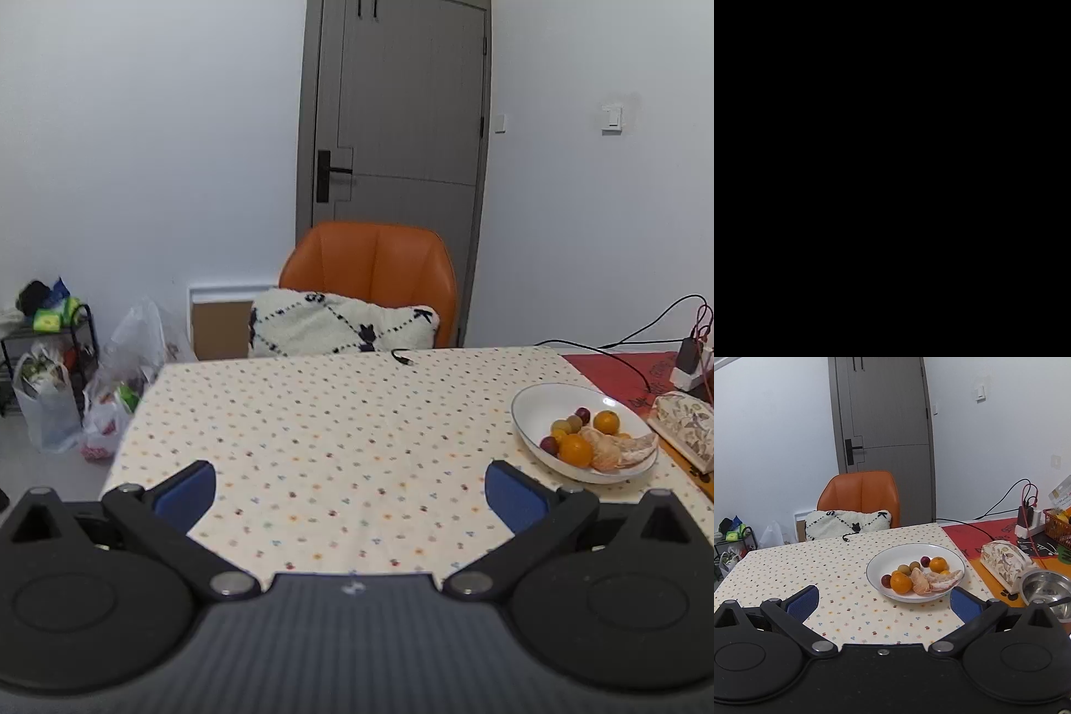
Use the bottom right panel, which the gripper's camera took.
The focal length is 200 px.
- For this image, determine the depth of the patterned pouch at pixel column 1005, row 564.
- 38.7 cm
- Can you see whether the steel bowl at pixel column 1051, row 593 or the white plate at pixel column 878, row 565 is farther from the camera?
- The white plate
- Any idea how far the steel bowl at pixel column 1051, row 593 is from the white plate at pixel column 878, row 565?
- 39.6 cm
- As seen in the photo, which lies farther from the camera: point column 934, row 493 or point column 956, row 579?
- Point column 934, row 493
